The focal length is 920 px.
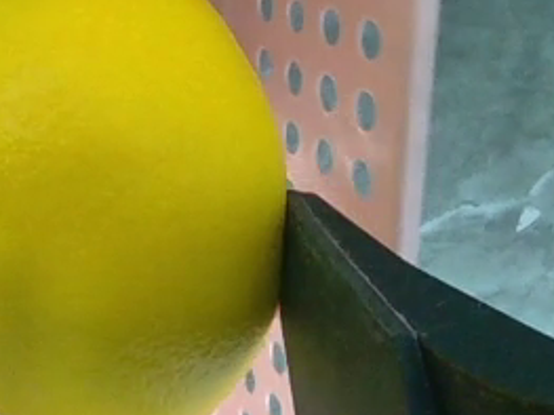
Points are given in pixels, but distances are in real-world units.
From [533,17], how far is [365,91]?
122 mm

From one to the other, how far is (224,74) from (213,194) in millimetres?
17

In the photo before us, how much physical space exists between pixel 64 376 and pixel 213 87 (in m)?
0.05

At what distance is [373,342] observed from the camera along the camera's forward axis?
0.10 m

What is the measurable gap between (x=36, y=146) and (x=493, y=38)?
20.7 cm

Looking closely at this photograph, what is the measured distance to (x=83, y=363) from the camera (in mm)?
128

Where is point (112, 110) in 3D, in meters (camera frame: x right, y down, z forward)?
(-0.021, -0.012, 0.114)

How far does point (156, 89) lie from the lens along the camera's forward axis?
11.7 cm

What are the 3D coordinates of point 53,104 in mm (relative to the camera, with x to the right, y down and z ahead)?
(-28, -13, 112)

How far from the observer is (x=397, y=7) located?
0.18 metres

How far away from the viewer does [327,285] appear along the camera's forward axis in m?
0.11

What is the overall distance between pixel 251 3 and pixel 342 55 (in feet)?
0.15

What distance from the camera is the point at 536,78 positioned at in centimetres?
30.2

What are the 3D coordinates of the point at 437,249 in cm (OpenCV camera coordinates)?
(4.9, 1.2, 30.9)

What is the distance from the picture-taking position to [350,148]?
20.2 centimetres

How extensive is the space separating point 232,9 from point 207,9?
0.12 metres

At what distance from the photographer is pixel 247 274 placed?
0.433 feet

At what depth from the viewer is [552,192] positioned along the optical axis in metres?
0.32
